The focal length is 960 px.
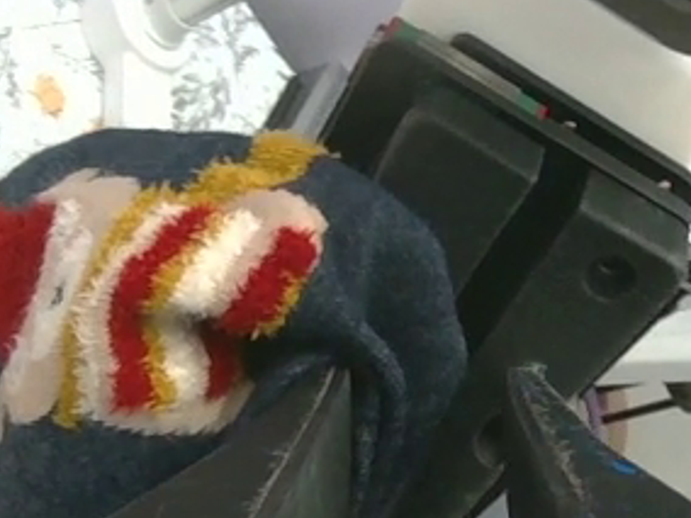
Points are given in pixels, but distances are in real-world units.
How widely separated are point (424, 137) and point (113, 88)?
1.259 ft

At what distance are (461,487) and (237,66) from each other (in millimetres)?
490

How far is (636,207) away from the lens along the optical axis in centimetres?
14.8

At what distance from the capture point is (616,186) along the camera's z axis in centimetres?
14.9

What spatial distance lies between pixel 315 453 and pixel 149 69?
1.414 feet

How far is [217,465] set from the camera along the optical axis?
0.101m

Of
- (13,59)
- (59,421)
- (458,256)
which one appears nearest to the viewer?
(59,421)

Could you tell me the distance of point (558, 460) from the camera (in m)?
0.100

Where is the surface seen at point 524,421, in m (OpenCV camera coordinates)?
(0.022, 0.020, 0.116)

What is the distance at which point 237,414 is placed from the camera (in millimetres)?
133

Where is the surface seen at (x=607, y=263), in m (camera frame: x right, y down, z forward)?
(0.042, 0.001, 0.149)

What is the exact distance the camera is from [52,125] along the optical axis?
18.60 inches

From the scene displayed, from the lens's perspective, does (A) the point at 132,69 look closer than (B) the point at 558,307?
No

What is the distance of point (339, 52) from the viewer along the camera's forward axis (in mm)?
702

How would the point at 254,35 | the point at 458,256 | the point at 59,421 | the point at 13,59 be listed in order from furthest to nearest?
the point at 254,35
the point at 13,59
the point at 458,256
the point at 59,421

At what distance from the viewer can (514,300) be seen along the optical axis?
0.495 feet

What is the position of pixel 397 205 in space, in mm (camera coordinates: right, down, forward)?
(8, -8, 148)

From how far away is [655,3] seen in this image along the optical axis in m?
0.142

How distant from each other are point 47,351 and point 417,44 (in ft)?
0.236

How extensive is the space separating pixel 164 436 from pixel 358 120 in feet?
0.196

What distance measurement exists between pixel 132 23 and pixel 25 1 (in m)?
0.051

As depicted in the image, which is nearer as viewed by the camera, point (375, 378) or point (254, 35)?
point (375, 378)
